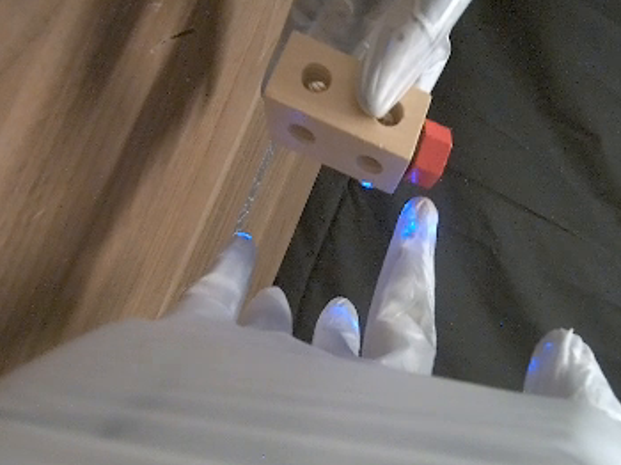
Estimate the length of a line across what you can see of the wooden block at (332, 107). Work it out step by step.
Real span ≈ 6.2 cm
Edge pixels: (271, 79), (416, 146)
Span in pixels = √((416 − 271)² + (146 − 79)²) = 160 px
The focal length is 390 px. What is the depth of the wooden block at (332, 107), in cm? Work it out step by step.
Depth = focal length × real span / span in pixels = 390 × 6.2 / 160 = 15.1 cm
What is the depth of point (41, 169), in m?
0.160
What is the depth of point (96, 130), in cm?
18.0
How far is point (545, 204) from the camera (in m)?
0.698
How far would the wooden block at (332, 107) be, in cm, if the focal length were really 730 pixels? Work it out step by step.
Depth = focal length × real span / span in pixels = 730 × 6.2 / 160 = 28.3 cm
